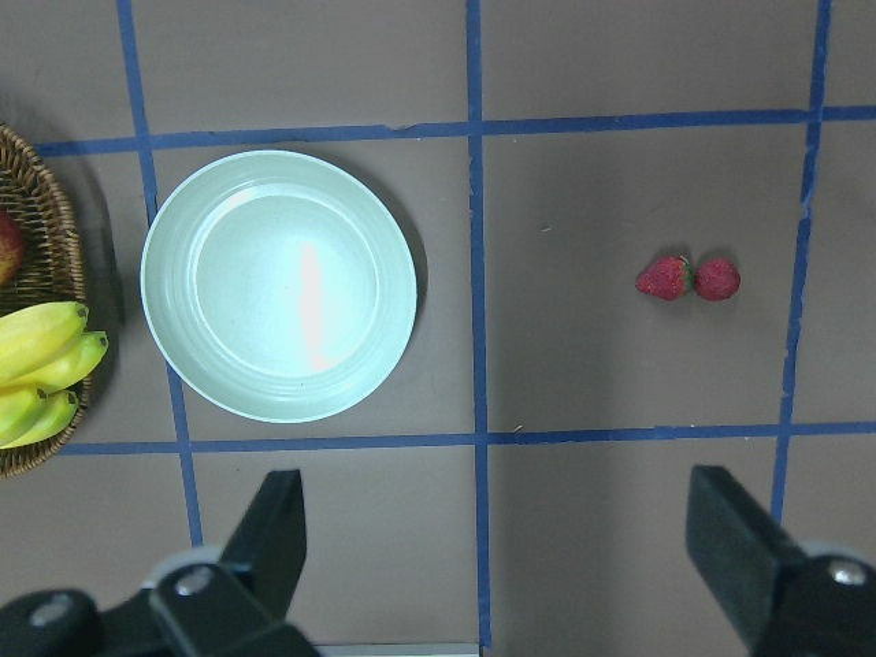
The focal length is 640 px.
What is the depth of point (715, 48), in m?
0.441
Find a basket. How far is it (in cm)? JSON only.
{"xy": [32, 195], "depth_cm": 46.1}
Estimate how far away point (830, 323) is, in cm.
48.6
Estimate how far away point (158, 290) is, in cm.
46.8
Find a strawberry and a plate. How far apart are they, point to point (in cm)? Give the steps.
Strawberry: at (667, 279), depth ≈ 45.3 cm
Plate: at (278, 281), depth ≈ 47.9 cm
Gap in the image plane ≈ 28.2 cm
Depth gap = 47.9 - 45.3 = 2.6 cm
Straight-line distance = sqrt(gap in the image plane^2 + depth gap^2) = sqrt(28.2^2 + 2.6^2) = 28.3 cm
